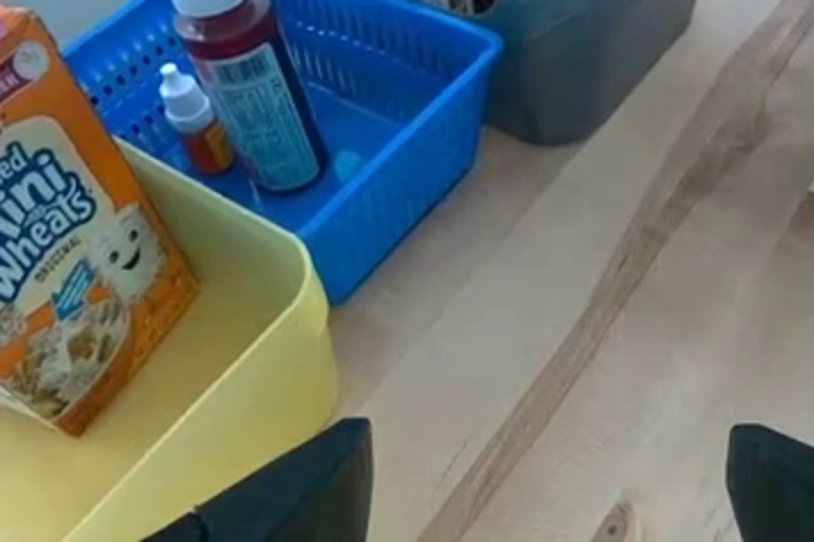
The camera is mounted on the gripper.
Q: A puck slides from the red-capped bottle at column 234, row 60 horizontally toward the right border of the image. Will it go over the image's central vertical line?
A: Yes
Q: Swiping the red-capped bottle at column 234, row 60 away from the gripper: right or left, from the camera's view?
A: Left
